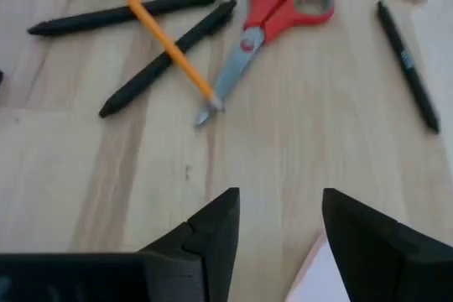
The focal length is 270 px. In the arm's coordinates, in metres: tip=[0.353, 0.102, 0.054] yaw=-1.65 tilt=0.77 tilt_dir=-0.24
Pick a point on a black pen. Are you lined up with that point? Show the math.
Black pen: pixel (407, 63)
Spot straight below the gripper: (254, 223)
Error right in the image ≈ 0.135 m
Error up in the image ≈ 0.142 m
Image right, in the arm's axes = (cos(yaw), sin(yaw)) = (cos(-1.65), sin(-1.65)) = (-0.079, -0.997)
Image up, in the arm's axes = (-sin(yaw), cos(yaw)) = (0.997, -0.079)
Move = error right · image right + error up · image up = 0.135 · (-0.079, -0.997) + 0.142 · (0.997, -0.079) = (0.131, -0.146) m
Target = tip + move = (0.353, 0.102) + (0.131, -0.146) = (0.484, -0.044) m
Length of the move = √(0.131² + (-0.146)²) = 0.196 m
Lined up (within 0.02 m)? 0.196 ≥ 0.02, so no
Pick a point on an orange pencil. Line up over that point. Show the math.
Orange pencil: pixel (144, 16)
Spot straight below the gripper: (254, 223)
Error right in the image ≈ -0.084 m
Error up in the image ≈ 0.139 m
Image right, in the arm's axes = (cos(yaw), sin(yaw)) = (cos(-1.65), sin(-1.65)) = (-0.079, -0.997)
Image up, in the arm's axes = (-sin(yaw), cos(yaw)) = (0.997, -0.079)
Move = error right · image right + error up · image up = -0.084 · (-0.079, -0.997) + 0.139 · (0.997, -0.079) = (0.145, 0.073) m
Target = tip + move = (0.353, 0.102) + (0.145, 0.073) = (0.498, 0.175) m
Length of the move = √(0.145² + 0.073²) = 0.162 m
Lined up already (within 0.02 m)? 0.162 ≥ 0.02, so no
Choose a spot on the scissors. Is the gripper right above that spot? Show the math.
Scissors: pixel (274, 15)
Spot straight below the gripper: (254, 223)
Error right in the image ≈ 0.014 m
Error up in the image ≈ 0.170 m
Image right, in the arm's axes = (cos(yaw), sin(yaw)) = (cos(-1.65), sin(-1.65)) = (-0.079, -0.997)
Image up, in the arm's axes = (-sin(yaw), cos(yaw)) = (0.997, -0.079)
Move = error right · image right + error up · image up = 0.014 · (-0.079, -0.997) + 0.170 · (0.997, -0.079) = (0.168, -0.027) m
Target = tip + move = (0.353, 0.102) + (0.168, -0.027) = (0.521, 0.075) m
Length of the move = √(0.168² + (-0.027)²) = 0.170 m
Lined up (within 0.02 m)? 0.170 ≥ 0.02, so no
